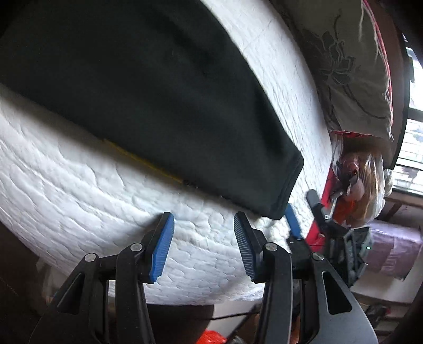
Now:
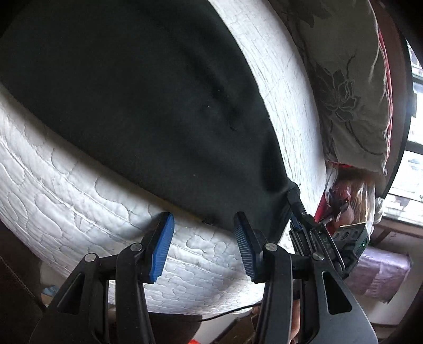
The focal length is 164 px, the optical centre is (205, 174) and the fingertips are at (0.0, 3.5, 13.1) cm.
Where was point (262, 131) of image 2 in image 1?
[244, 79]
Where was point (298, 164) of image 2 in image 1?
[298, 127]
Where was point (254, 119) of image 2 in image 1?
[231, 64]
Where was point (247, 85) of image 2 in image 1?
[216, 31]
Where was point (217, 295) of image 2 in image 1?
[224, 280]
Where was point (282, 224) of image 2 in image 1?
[286, 193]
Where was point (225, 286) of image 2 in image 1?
[232, 269]
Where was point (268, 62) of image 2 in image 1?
[244, 19]
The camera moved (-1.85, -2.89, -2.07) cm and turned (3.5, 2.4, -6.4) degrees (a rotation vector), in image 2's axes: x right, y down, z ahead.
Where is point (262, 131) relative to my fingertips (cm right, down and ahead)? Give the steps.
Match in image 1: (244, 79)
Lens distortion: too large to triangulate
Depth: about 15.3 cm
Right of the camera: about 5.7 cm
Down from the camera: about -4.3 cm
Offset = (right, down, depth) - fingertips = (5.7, -4.3, 15.3) - (0.0, 3.5, 13.1) = (5.7, -7.8, 2.2) cm
Between the fingers? no
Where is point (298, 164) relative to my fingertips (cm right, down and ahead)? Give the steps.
Match in image 1: (298, 127)
Lens distortion: too large to triangulate
Depth: about 26.5 cm
Right of the camera: about 17.1 cm
Down from the camera: about -1.9 cm
Offset = (right, down, depth) - fingertips = (17.1, -1.9, 26.5) - (0.0, 3.5, 13.1) = (17.1, -5.4, 13.4) cm
Between the fingers? no
